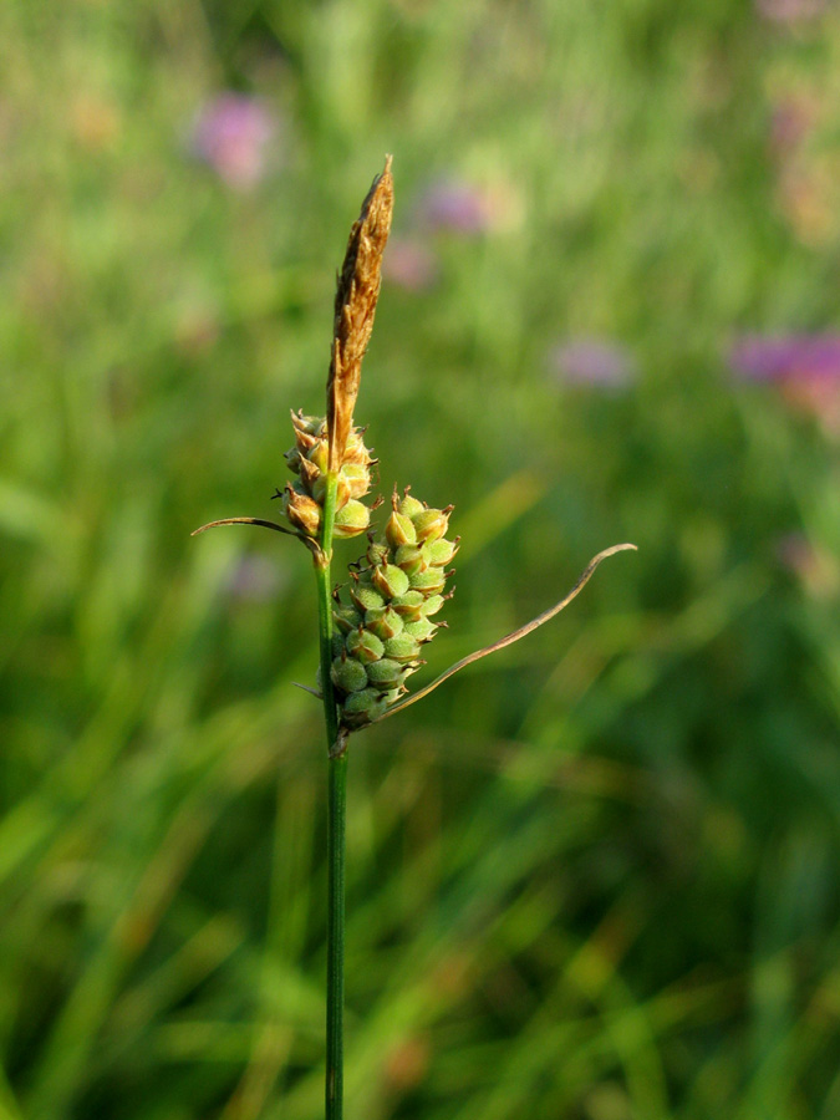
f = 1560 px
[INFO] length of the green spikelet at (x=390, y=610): 14 mm
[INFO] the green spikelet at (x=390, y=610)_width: 7 mm
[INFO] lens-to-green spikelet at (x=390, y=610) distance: 95 mm
